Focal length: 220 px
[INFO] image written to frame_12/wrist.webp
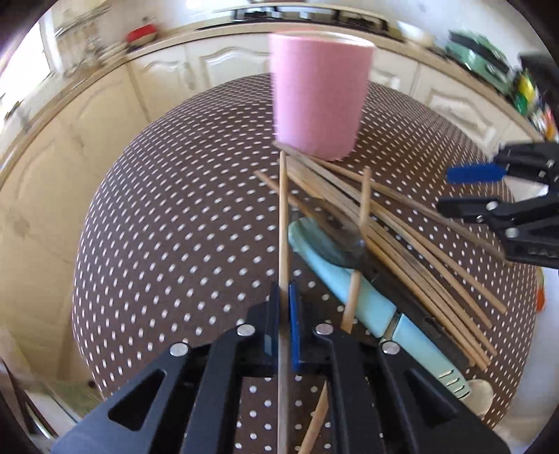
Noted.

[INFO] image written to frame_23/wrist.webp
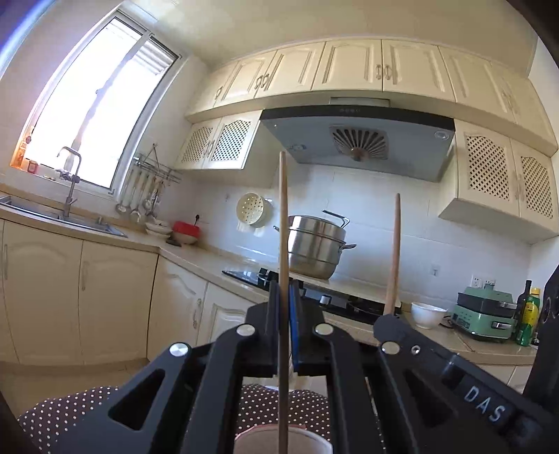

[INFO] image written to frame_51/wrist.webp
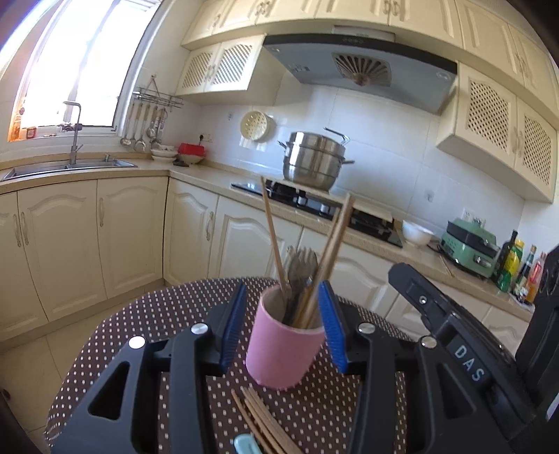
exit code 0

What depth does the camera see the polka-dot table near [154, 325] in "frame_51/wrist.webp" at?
roughly 246 millimeters
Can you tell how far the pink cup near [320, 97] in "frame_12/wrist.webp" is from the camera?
roughly 142 millimeters
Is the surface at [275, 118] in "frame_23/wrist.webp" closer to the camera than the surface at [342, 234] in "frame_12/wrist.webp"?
no
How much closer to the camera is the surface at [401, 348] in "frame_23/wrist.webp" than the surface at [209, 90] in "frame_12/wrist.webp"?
216 millimeters
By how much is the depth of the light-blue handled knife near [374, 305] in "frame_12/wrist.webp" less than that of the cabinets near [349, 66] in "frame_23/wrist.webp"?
740 millimeters
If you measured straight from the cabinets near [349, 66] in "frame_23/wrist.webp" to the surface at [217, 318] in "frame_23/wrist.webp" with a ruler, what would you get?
roughly 1372 millimeters
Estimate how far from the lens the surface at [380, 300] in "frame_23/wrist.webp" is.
roughly 648 millimeters
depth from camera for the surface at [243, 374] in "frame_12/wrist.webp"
roughly 65 millimeters
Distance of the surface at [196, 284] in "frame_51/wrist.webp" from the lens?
roughly 371 millimeters
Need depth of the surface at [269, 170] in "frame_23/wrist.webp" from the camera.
roughly 1403 millimeters
